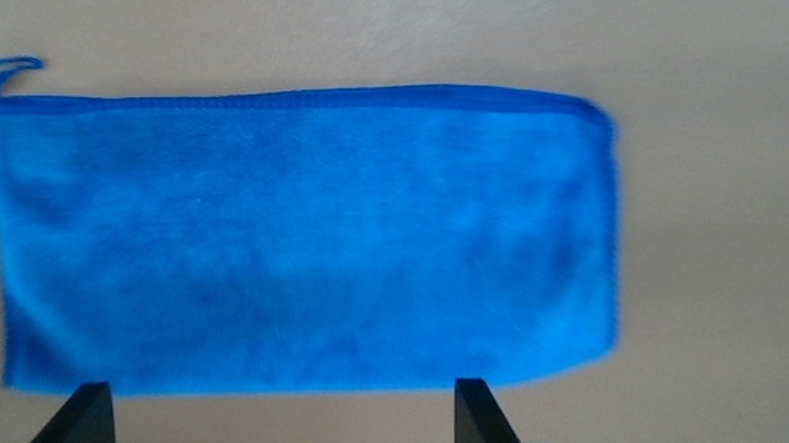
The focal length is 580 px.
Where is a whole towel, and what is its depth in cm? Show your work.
Position in the image: (306, 243)
Edges: (296, 92), (296, 392)
Span in pixels = 392 - 92 = 300 px
Physical span ≈ 14.4 cm
Distance = focal length · physical span / span in pixels = 580 · 14.4 / 300 = 27.8 cm
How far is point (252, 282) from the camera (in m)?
0.266
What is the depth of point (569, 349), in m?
0.283
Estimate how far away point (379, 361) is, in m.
0.277
